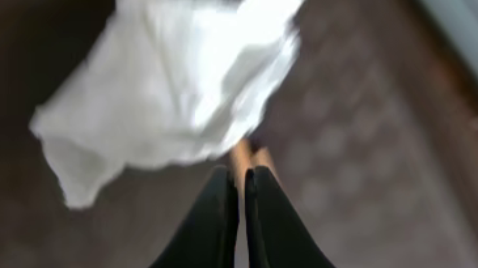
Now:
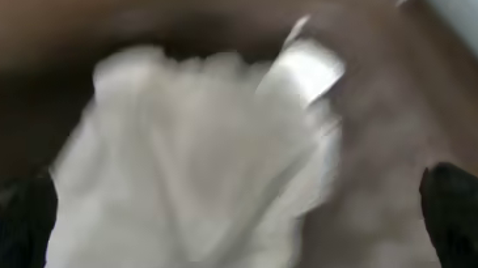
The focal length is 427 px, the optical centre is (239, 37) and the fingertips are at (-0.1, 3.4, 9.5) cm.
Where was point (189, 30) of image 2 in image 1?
out of view
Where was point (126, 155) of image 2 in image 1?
[141, 53]
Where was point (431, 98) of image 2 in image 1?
[373, 22]
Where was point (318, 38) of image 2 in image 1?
out of view
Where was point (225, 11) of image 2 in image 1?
out of view
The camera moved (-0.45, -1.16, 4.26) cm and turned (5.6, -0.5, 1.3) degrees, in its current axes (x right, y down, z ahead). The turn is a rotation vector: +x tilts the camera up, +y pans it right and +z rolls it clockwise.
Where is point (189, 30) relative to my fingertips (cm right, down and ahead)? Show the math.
Same point in image 1: out of view, so can't triangulate
Estimated depth ≈ 14.8 cm
Right of the camera = (x − centre x) × depth ÷ focal length = (189 − 239) × 14.8 ÷ 427 = -1.7 cm
Down from the camera = (y − centre y) × depth ÷ focal length = (30 − 37) × 14.8 ÷ 427 = -0.2 cm
From the fingertips = (right, down, depth) − fingertips = (-1.7, -0.2, 14.8) − (-0.1, 3.4, 9.5) = (-1.6, -3.6, 5.3) cm
Between the fingers? no
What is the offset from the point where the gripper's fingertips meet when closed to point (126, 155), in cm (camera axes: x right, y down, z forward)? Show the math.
Same point in image 1: (141, 53)
Lens distortion: small
Without the rotation = (141, 53) rotated by (-5.6, 0.5, -1.3) degrees = (145, 97)
Disparity in y = 97 − 155 = -58 px
Pixels from centre = 97 − 37 = 60 px
Depth = (focal length × move down − pixels from centre × move ahead) ÷ disparity = (427 × (-1.16) − 60 × 4.26) ÷ (-58) = (-495.32 − 255.6) ÷ (-58) = -750.92 ÷ (-58) = 12.9 cm
Right of the camera = (x − centre x) × depth ÷ focal length = (126 − 239) × 12.9 ÷ 427 = -3.4 cm
Down from the camera = (y − centre y) × depth ÷ focal length = (155 − 37) × 12.9 ÷ 427 = 3.6 cm
From the fingertips = (right, down, depth) − fingertips = (-3.4, 3.6, 12.9) − (-0.1, 3.4, 9.5) = (-3.3, 0.2, 3.4) cm
Between the fingers? no
